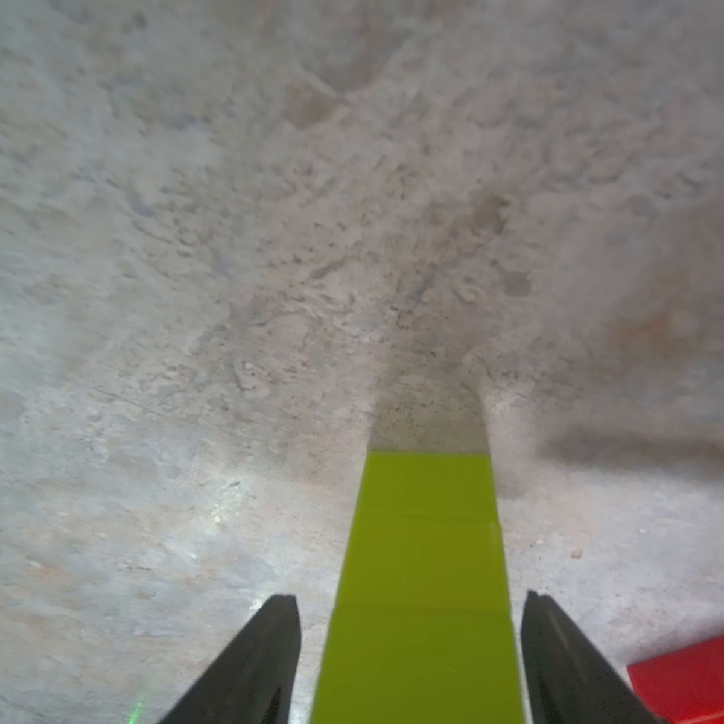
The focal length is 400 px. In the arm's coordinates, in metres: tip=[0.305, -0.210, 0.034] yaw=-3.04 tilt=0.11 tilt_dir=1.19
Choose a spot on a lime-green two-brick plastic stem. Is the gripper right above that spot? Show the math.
Lime-green two-brick plastic stem: at (422, 650)
Going straight down, the gripper lands at: (417, 528)
Offset right in the image ≈ 0.002 m
Offset up in the image ≈ 0.022 m (as if seen from straight overhead; perspective puts the point's pixel below the landing spot)
Image right, in the arm's axes = (cos(yaw), sin(yaw)) = (cos(-3.04), sin(-3.04)) = (-0.995, -0.101)
Image up, in the arm's axes = (-sin(yaw), cos(yaw)) = (0.101, -0.995)
Move = offset right × image right + offset up × image up = 0.002 × (-0.995, -0.101) + 0.022 × (0.101, -0.995) = (0.000, -0.022) m
Goal = tip + move = (0.305, -0.210) + (0.000, -0.022) = (0.305, -0.232) m
Distance to move = √(0.000² + (-0.022)²) = 0.022 m
Lined up (within 0.02 m)? 0.022 ≥ 0.02, so no
